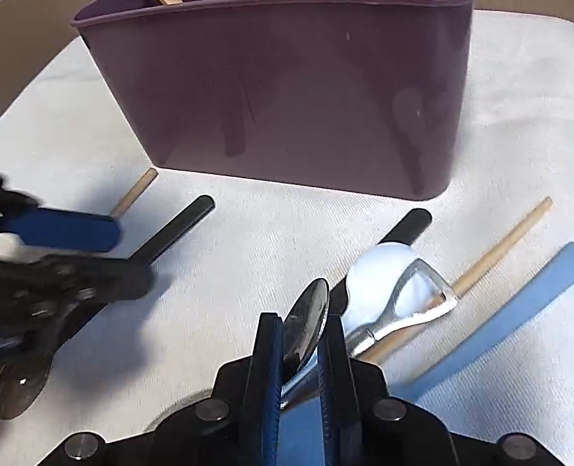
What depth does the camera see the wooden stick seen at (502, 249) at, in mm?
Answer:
167 mm
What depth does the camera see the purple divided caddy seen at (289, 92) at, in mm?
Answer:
170 mm
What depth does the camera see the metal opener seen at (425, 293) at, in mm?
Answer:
156 mm
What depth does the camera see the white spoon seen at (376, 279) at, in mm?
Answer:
161 mm
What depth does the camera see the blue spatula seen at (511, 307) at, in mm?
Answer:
145 mm
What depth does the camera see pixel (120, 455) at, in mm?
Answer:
71 mm
